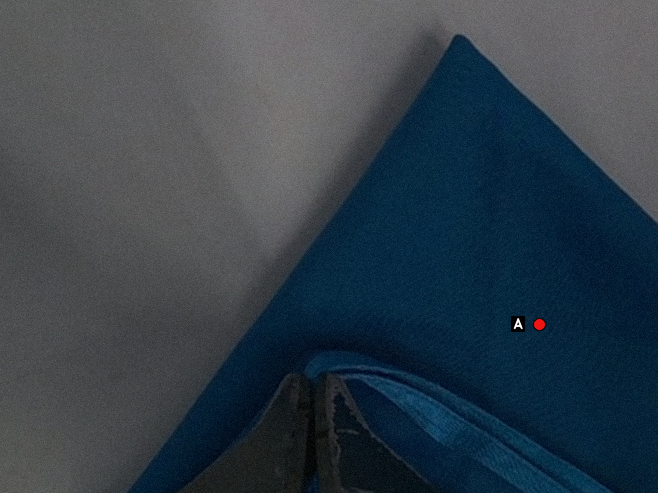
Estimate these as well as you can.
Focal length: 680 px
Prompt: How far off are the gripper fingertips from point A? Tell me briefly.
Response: I estimate 7.7 cm.

